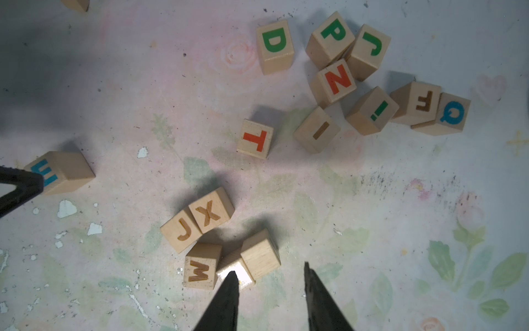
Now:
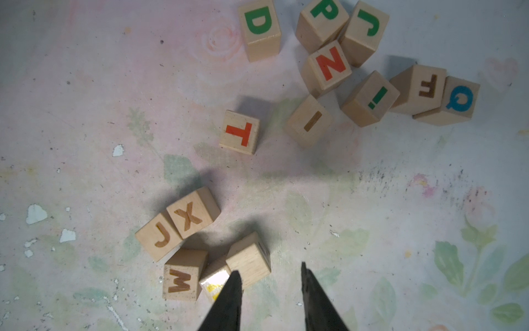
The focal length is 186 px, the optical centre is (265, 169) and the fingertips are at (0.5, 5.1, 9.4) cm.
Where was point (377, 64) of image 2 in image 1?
[379, 79]
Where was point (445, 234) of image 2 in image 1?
[438, 234]
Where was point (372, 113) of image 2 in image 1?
[374, 124]
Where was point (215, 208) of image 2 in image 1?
[230, 207]
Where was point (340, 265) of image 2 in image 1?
[342, 260]
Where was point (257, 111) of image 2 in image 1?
[269, 119]
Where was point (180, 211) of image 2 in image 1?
[200, 208]
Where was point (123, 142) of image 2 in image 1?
[147, 145]
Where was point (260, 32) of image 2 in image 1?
[276, 50]
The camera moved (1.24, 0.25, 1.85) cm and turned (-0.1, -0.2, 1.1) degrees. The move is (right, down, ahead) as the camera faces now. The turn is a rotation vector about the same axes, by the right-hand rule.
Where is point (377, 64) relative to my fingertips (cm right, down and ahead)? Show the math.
In image 1: (379, 79)
Lens distortion: small, but non-square pixels can throw off triangulation
Depth by eye ≈ 18.5 cm
Right of the camera ≈ 11.2 cm
Down from the camera ≈ -9.7 cm
From the fingertips = (right, down, depth) − fingertips = (11.2, -9.7, 18.5) − (0.5, 5.1, 9.4) = (10.7, -14.8, 9.1) cm
Between the fingers? no
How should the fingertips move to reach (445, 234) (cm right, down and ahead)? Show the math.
In image 1: (438, 234)
Lens distortion: small
With the camera's turn undone = (438, 234) rotated by (0.1, 0.2, -1.1) degrees = (440, 231)
Shift in x = 440 − 445 = -5 px, too small to triangulate
Depth by eye ≈ 19.7 cm
Right of the camera ≈ 19.2 cm
Down from the camera ≈ 6.5 cm
From the fingertips = (right, down, depth) − fingertips = (19.2, 6.5, 19.7) − (0.5, 5.1, 9.4) = (18.7, 1.4, 10.3) cm
Between the fingers? no
